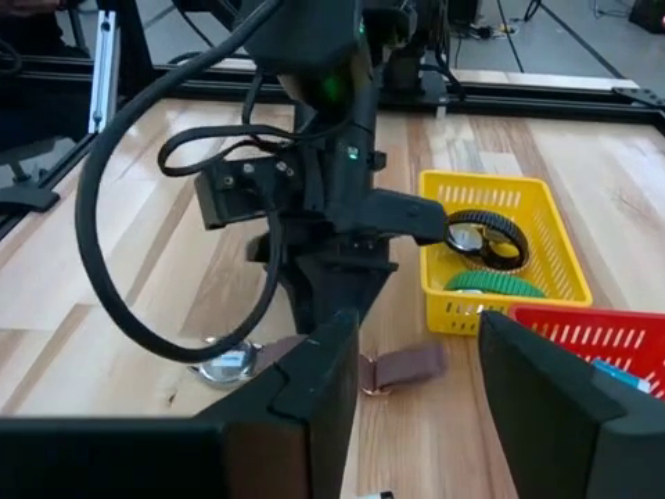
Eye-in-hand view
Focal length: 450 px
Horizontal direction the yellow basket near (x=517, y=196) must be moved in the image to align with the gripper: left.
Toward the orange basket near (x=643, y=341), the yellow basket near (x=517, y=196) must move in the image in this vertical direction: down.
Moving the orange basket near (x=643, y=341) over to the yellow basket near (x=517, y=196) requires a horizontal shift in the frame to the left.
